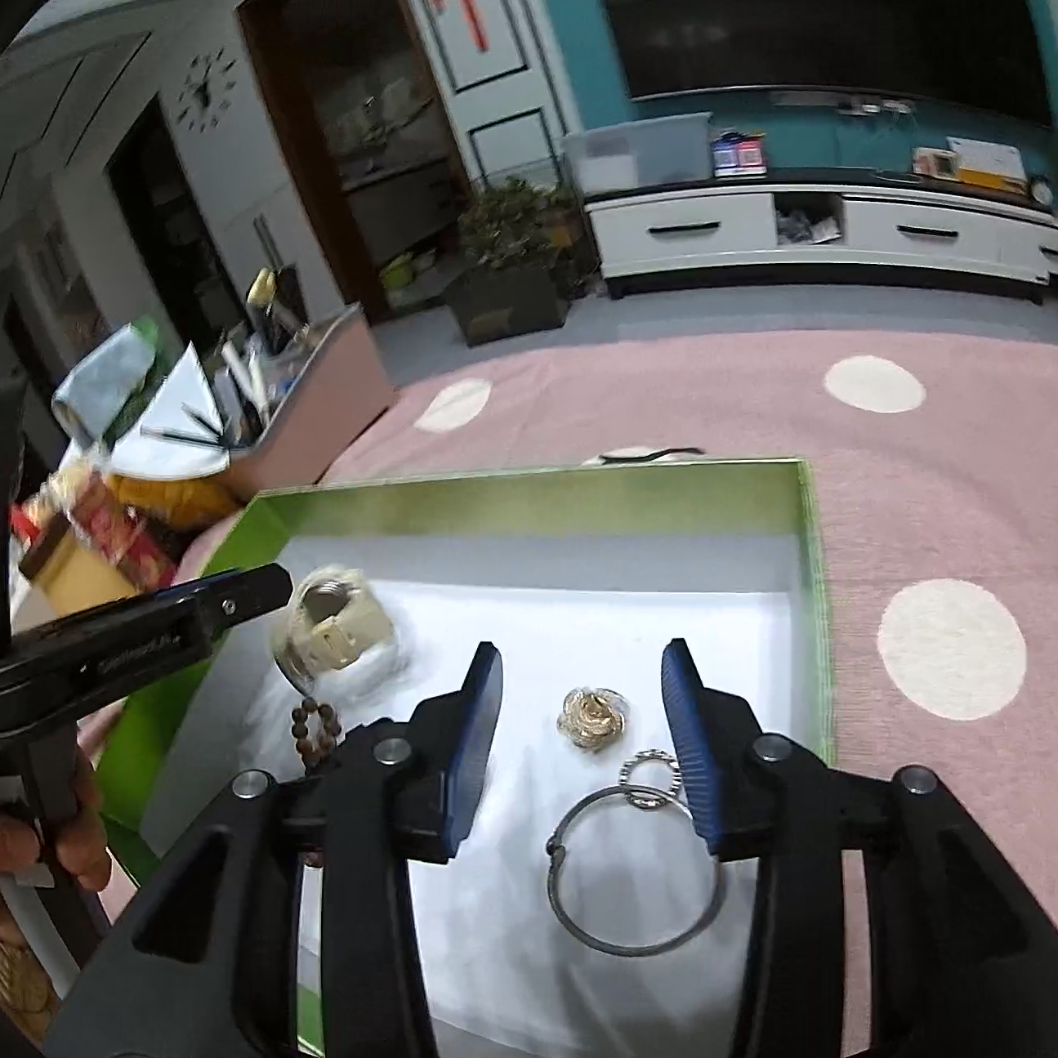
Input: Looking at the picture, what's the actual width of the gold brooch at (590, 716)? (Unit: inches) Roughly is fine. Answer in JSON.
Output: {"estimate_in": 1}
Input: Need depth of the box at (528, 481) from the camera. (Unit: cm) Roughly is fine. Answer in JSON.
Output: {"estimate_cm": 19}
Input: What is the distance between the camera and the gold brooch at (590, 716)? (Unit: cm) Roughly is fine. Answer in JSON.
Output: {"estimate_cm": 18}
